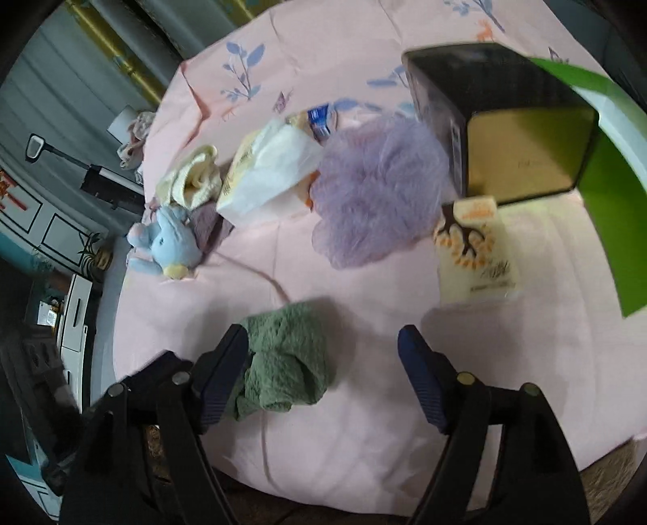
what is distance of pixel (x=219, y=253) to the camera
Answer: 27.5 centimetres
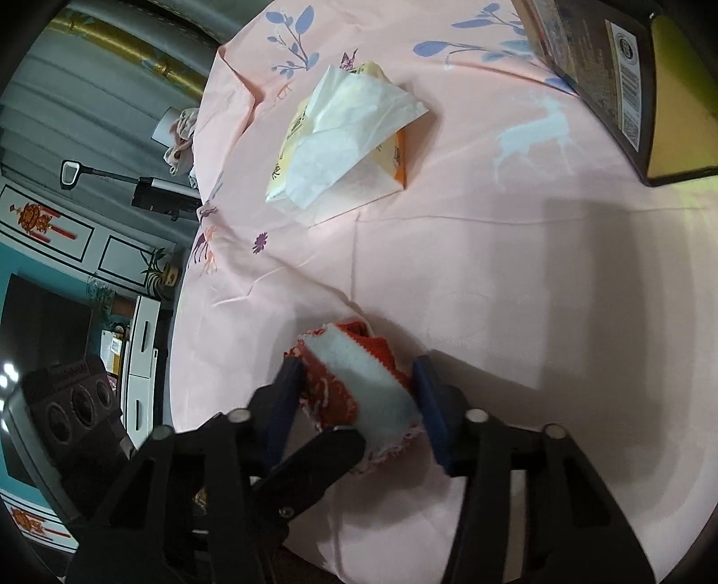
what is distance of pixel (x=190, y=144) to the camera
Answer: 56.6 centimetres
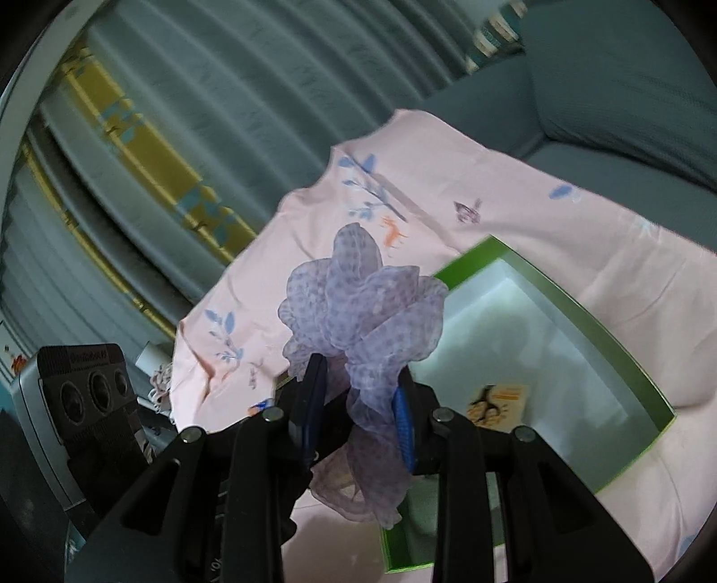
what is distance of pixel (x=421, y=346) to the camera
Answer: 9.1 centimetres
